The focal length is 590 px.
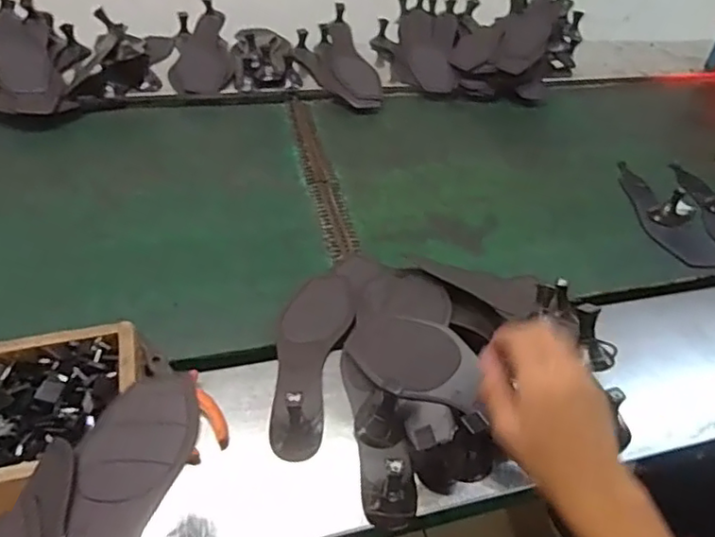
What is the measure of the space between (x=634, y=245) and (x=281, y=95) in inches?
25.34

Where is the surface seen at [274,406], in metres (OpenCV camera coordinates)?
(-0.083, 0.137, 0.597)

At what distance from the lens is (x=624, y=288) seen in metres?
0.771

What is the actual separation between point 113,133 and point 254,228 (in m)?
0.319

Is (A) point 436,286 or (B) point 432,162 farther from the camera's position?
(B) point 432,162

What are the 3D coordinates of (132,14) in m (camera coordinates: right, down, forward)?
(-0.640, -0.724, 1.728)

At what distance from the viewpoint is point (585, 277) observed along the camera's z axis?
0.788m

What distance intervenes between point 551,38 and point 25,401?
3.445ft

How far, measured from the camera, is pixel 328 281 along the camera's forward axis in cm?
74.5

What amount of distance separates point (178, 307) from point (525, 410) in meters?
0.441

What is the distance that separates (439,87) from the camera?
111.7cm

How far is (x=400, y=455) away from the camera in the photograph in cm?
56.4

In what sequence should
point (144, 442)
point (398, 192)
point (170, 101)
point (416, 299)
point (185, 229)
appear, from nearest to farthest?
point (144, 442), point (416, 299), point (185, 229), point (398, 192), point (170, 101)

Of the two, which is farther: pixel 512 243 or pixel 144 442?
pixel 512 243

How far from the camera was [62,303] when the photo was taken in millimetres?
703

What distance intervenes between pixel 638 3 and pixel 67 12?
6.326 feet

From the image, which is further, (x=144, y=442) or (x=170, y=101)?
(x=170, y=101)

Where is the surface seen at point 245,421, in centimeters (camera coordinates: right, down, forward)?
(-10.9, 14.9, 58.4)

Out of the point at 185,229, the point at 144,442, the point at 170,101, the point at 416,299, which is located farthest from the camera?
the point at 170,101

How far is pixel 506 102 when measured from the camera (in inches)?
43.57

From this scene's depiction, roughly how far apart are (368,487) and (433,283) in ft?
0.819

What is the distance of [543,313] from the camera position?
22.47 inches

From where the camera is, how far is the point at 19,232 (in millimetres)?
792
